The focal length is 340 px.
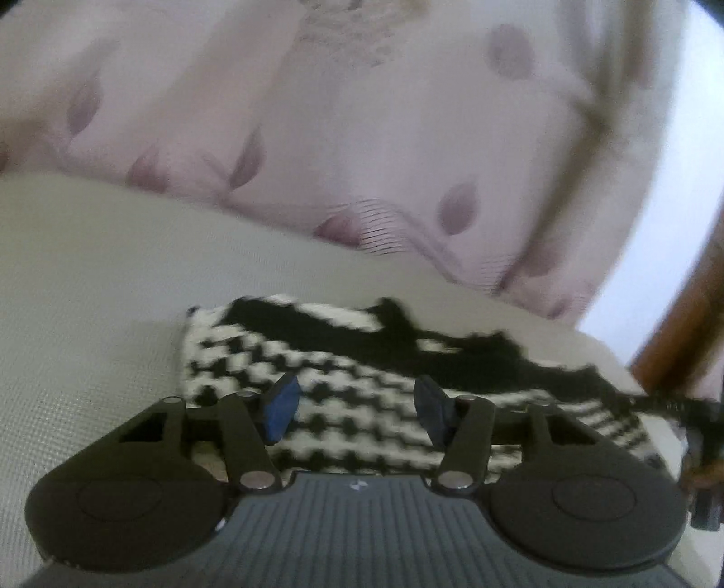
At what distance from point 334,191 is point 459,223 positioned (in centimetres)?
17.5

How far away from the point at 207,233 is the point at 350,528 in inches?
13.29

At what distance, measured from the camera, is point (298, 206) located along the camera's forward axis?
0.364m

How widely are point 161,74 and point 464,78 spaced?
34.0 centimetres

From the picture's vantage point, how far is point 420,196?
39.4 cm

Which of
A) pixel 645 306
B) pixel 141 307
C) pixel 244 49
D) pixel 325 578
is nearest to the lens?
pixel 325 578

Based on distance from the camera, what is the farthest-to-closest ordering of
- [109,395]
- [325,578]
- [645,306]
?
[645,306] → [109,395] → [325,578]

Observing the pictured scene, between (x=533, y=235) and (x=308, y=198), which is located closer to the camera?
(x=308, y=198)

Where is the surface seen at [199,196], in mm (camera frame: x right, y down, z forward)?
(-181, -120, 341)

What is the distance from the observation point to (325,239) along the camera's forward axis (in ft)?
1.308

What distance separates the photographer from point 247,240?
347 millimetres

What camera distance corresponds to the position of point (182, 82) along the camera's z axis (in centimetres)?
26.9

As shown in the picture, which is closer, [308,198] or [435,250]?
[308,198]

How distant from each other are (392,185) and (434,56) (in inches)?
6.42

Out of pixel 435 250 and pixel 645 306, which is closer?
pixel 435 250

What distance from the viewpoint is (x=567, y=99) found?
1.076 ft

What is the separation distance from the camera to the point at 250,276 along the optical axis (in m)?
0.296

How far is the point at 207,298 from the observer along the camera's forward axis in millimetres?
246

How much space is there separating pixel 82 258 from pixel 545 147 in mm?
540

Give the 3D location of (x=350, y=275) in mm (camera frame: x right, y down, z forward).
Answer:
(-8, -29, 378)

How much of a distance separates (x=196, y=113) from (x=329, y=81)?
147 mm

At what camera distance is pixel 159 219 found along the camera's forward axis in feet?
1.014

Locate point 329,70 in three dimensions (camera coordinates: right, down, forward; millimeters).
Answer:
(-27, -221, 266)
